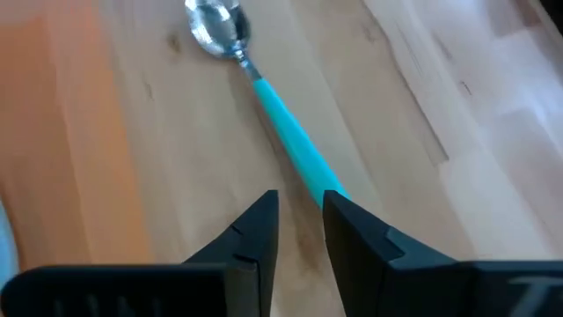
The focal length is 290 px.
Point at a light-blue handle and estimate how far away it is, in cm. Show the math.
Pixel: (319, 177)
Endpoints: (286, 148), (307, 135)
Size in pixels = √((307 − 286)² + (148 − 135)²) = 25 px
Real size ≈ 1.7 cm
Distance = focal length × real size / size in pixels = 290 × 1.7 / 25 = 19.7 cm
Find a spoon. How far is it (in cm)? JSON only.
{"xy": [220, 26], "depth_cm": 20.5}
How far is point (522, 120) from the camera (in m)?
0.210
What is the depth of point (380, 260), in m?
0.063
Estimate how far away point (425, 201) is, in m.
0.195
